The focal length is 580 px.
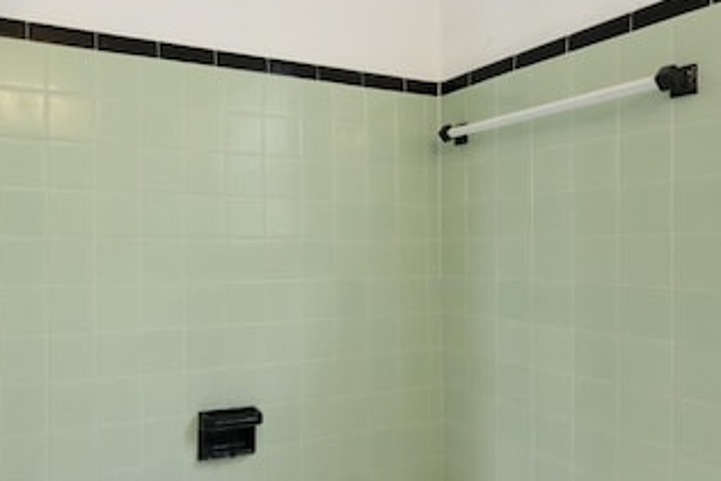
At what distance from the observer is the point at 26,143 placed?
3.97 feet

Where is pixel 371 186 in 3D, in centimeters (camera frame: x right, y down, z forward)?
(1, -16, 179)

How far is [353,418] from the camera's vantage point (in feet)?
5.69

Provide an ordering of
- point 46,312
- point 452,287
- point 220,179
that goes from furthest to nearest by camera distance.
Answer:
point 452,287
point 220,179
point 46,312

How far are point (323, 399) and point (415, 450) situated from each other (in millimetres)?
367

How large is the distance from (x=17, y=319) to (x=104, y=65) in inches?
25.2

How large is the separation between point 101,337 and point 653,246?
1.25 metres

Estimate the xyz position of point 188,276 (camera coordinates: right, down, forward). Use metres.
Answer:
(-0.46, 0.09, 1.45)

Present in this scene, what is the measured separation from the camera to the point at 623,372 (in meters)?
1.44

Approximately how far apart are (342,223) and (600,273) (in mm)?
661

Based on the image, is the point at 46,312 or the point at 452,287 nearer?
the point at 46,312

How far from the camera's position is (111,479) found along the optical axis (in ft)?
4.34

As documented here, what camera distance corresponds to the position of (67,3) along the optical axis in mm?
1271

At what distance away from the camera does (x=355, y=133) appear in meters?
1.76

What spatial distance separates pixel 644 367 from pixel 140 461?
1172mm

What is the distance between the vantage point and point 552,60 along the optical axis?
1596 millimetres

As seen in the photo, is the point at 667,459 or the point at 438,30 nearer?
the point at 667,459

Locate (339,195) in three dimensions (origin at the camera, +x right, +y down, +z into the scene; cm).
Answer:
(-8, -13, 172)

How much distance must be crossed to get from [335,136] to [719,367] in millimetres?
1030

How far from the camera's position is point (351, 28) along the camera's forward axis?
1.75 m

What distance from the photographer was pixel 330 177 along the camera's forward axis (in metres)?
1.70

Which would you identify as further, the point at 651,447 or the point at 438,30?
the point at 438,30

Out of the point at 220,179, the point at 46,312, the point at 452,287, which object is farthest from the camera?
the point at 452,287
